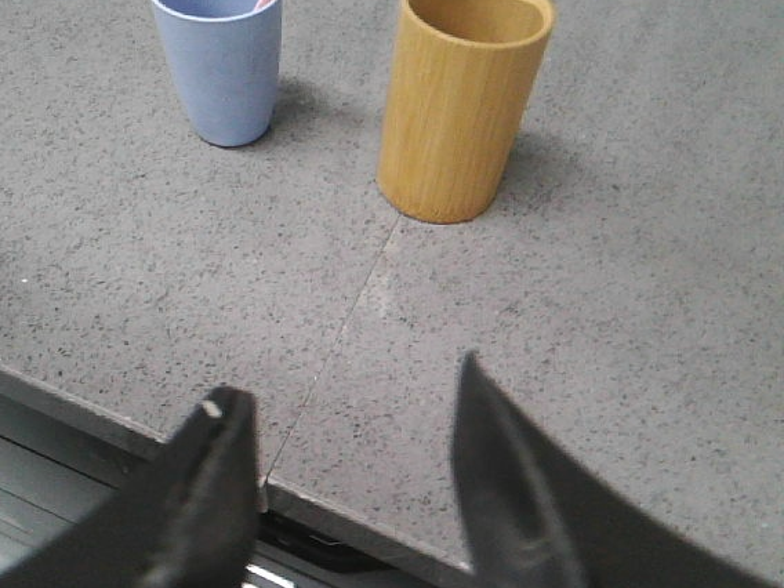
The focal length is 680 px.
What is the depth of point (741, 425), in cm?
35.0
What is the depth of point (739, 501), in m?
0.32
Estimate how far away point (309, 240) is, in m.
0.42
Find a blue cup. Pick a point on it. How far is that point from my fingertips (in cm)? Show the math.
Where the fingertips would meet: at (355, 431), depth: about 11.7 cm
Blue cup: at (221, 46), depth: about 39.2 cm
Ahead = object depth - fingertip depth = 39.2 - 11.7 = 27.5 cm
Right of the fingertips: about -7.0 cm
Down from the fingertips: about -14.6 cm
Straight-line distance = sqrt(ahead^2 + right^2 + down^2) = sqrt(27.5^2 + (-7.0)^2 + (-14.6)^2) = 31.9 cm
